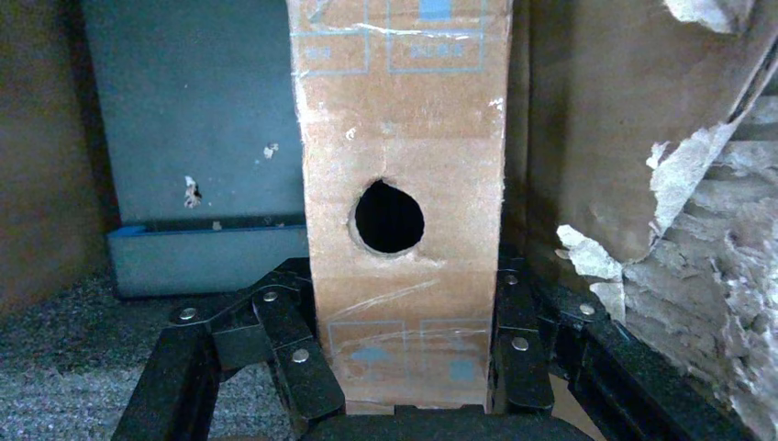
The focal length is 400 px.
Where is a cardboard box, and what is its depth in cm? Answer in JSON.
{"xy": [401, 60], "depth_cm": 8.9}
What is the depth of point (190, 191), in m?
0.24
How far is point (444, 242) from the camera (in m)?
0.10
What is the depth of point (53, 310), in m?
0.22
